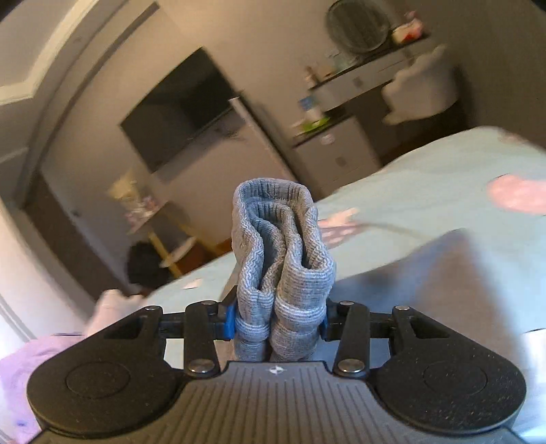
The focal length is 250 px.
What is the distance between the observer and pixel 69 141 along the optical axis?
1.839 metres

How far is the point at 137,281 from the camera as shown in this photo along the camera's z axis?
2.047m

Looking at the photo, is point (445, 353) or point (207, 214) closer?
point (445, 353)

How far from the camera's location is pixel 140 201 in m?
1.823

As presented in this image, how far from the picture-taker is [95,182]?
2.048 metres

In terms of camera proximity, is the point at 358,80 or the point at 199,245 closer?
the point at 358,80

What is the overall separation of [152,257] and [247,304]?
7.336 feet

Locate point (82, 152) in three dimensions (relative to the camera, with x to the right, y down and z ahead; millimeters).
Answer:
(-1947, -801, 1892)

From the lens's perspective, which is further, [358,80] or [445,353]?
[358,80]

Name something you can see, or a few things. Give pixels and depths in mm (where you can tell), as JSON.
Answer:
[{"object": "wall-mounted dark screen", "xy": [181, 109], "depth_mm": 1618}, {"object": "bunched ribbed waistband", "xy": [279, 246]}, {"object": "white cabinet", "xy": [338, 150], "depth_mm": 1347}, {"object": "pants", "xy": [443, 273], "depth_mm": 225}]

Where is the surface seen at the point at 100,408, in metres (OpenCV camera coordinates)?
(-0.037, 0.037, 0.034)

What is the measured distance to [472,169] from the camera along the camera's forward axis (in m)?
0.347

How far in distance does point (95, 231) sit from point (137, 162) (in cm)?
111.4

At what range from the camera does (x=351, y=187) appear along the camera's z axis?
0.571 metres

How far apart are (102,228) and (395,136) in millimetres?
2842

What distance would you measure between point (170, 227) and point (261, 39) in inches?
66.81

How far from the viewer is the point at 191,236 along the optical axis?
82.99 inches

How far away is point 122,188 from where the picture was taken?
1.806 meters
